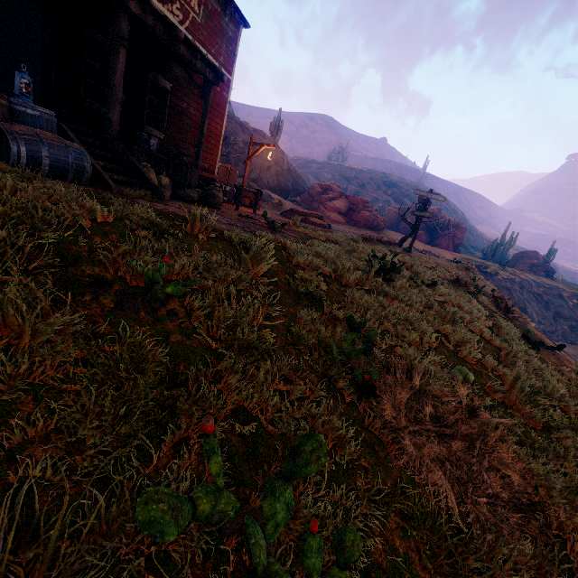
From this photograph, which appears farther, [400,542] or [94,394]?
[400,542]

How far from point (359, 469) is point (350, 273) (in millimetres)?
3771

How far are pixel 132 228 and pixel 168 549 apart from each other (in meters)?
2.82

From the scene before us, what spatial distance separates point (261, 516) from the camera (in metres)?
1.20

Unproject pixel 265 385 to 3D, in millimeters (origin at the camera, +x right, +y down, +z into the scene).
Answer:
(-161, 673, 2021)

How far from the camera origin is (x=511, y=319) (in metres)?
9.35

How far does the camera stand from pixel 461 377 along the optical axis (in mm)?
3527

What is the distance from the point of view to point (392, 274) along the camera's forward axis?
20.9 feet

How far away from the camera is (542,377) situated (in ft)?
16.3

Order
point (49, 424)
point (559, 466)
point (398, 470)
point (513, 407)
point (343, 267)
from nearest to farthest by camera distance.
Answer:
1. point (49, 424)
2. point (398, 470)
3. point (559, 466)
4. point (513, 407)
5. point (343, 267)

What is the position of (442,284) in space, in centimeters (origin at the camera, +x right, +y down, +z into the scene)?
(450, -12, 849)

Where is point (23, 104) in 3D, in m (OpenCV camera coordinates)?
(-3.74, -2.60, 4.07)

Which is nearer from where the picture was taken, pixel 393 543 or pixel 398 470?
pixel 393 543

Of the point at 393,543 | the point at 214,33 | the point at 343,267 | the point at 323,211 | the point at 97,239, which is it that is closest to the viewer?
the point at 393,543

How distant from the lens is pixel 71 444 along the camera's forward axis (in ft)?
3.92

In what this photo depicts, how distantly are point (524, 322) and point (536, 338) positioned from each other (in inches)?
78.0

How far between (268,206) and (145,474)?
73.7ft

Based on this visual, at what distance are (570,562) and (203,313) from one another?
3.15m

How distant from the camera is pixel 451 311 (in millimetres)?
5227

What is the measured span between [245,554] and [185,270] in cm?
213

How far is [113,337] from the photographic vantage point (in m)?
1.74

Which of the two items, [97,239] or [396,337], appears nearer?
[97,239]

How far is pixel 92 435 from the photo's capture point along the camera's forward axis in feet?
4.05
